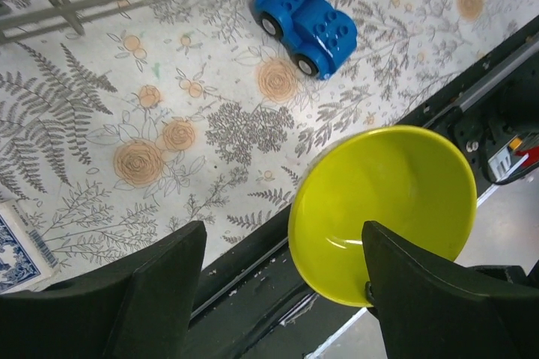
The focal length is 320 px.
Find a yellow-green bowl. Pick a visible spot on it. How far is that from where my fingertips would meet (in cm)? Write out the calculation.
Where the fingertips would meet: pixel (285, 223), depth ~ 14.9 cm
Yellow-green bowl: pixel (391, 177), depth ~ 21.5 cm
Ahead = object depth - fingertip depth = 21.5 - 14.9 = 6.6 cm
Right of the fingertips ~ 6.9 cm
Down from the fingertips ~ -2.2 cm
Straight-line distance = sqrt(ahead**2 + right**2 + down**2) = sqrt(6.6**2 + 6.9**2 + (-2.2)**2) = 9.8 cm
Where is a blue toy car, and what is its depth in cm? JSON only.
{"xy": [314, 29], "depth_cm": 27.5}
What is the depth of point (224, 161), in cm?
30.0
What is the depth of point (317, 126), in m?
0.328
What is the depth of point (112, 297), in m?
0.069
